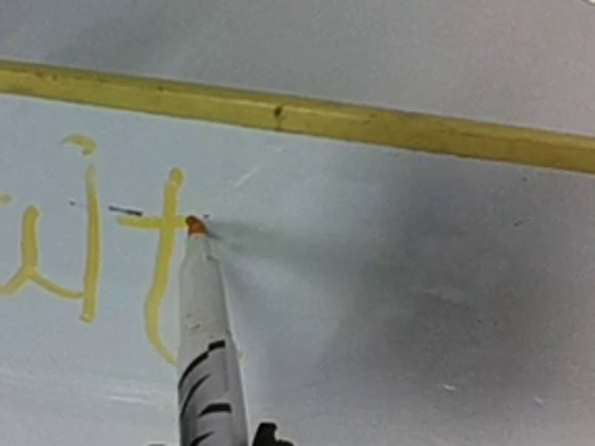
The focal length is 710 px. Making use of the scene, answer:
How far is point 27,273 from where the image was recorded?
16.3 centimetres

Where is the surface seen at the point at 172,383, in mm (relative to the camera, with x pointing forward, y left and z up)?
(174, 30, -41)

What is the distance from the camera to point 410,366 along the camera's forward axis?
160 mm

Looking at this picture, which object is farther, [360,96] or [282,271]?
[360,96]

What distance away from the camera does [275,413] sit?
174 millimetres

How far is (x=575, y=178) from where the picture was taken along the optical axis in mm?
129

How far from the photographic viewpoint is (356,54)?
41.5 cm

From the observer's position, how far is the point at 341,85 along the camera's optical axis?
0.404m

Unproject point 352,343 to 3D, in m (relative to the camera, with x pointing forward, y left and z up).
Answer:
(0.158, -0.012, -0.027)

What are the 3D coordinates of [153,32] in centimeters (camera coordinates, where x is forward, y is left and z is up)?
(42.4, 8.9, 11.8)

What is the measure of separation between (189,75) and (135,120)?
0.918ft

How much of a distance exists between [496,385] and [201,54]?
308mm

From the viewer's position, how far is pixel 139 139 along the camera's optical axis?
0.138 metres

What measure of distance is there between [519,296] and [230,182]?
6.5 cm

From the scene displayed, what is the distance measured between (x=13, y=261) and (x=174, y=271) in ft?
0.136

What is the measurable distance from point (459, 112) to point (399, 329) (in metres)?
0.265

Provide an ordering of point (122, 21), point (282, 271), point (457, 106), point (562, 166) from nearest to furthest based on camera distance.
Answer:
point (562, 166) < point (282, 271) < point (457, 106) < point (122, 21)

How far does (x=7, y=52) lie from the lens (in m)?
0.414

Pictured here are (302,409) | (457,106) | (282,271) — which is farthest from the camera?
(457,106)

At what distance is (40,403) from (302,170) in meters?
0.110

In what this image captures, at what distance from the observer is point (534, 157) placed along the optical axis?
12.8 cm

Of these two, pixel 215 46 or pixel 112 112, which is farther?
pixel 215 46
